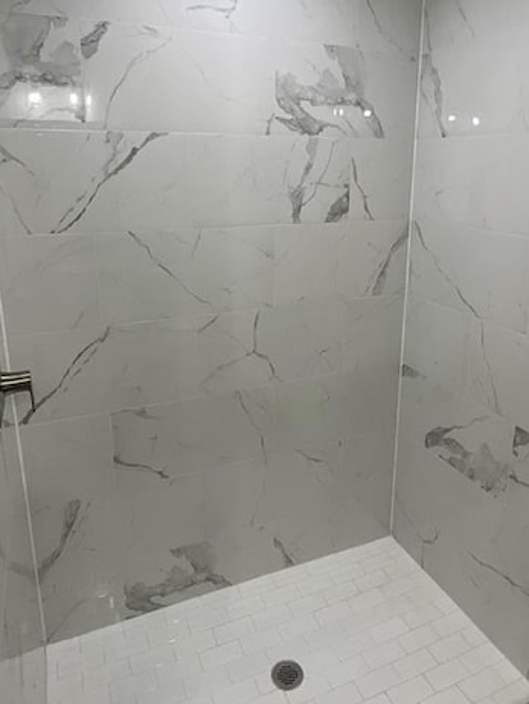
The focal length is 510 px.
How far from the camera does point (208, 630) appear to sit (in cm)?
180

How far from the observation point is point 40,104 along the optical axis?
1230 millimetres

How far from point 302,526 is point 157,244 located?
1.18 metres

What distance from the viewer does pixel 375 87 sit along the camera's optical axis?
5.03 feet

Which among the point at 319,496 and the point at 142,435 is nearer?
the point at 142,435

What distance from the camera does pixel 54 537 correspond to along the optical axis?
1.62 m

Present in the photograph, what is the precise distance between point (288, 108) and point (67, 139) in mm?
638

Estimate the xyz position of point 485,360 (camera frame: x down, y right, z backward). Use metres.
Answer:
(0.01, 0.67, -1.53)

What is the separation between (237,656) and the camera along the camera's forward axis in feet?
5.59

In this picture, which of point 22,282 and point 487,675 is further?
point 487,675

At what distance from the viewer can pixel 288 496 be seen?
1913 mm

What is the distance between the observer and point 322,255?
165 centimetres

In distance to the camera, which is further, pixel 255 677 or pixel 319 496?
pixel 319 496

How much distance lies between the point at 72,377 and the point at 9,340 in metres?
0.19

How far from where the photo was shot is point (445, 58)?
1463 millimetres

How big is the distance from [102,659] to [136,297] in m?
1.13

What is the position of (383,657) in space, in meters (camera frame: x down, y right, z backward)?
(0.93, 0.37, -1.69)

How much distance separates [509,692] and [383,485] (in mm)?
719

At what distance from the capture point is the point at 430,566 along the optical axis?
1958 millimetres

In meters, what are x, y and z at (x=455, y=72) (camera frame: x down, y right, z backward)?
(-0.86, 0.58, -1.44)

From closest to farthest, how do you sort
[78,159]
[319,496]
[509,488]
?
[78,159] < [509,488] < [319,496]

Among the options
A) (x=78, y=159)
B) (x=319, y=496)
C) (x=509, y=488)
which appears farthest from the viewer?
(x=319, y=496)

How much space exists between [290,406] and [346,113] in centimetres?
99
